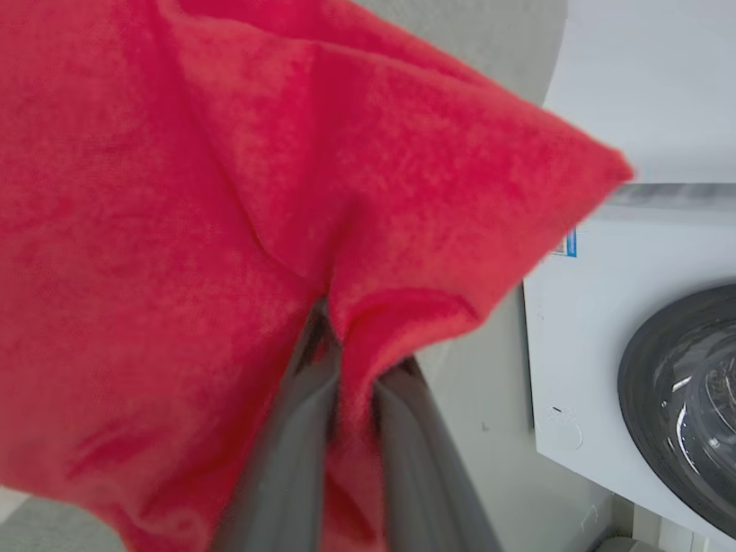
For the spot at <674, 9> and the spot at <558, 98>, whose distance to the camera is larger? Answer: the spot at <558, 98>
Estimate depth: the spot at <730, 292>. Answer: around 68.2 cm
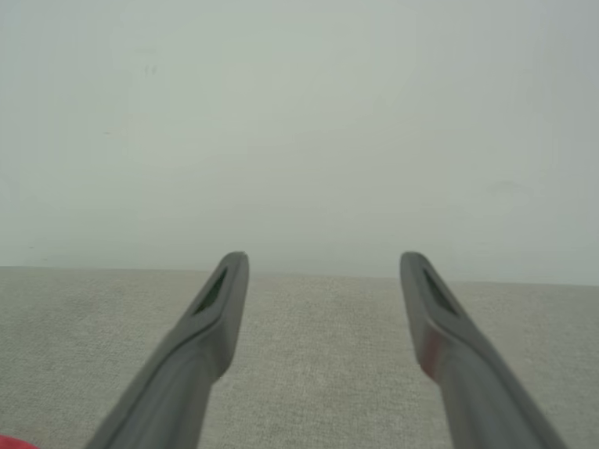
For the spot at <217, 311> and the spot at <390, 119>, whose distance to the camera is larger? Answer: the spot at <390, 119>
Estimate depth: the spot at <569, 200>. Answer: around 55.0 cm
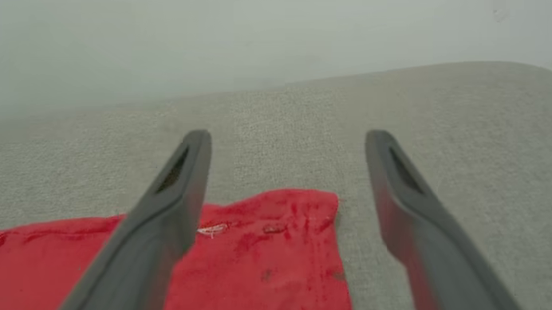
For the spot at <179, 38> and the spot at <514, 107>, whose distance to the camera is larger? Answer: the spot at <179, 38>
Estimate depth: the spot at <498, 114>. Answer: around 32.5 cm
